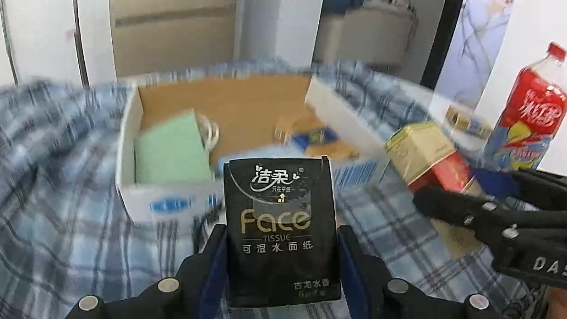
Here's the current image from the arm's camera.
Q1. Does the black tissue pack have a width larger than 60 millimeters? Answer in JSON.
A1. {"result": false}

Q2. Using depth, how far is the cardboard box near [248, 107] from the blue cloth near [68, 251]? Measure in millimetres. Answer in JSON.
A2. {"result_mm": 276}

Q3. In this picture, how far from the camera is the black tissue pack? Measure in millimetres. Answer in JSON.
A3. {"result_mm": 114}

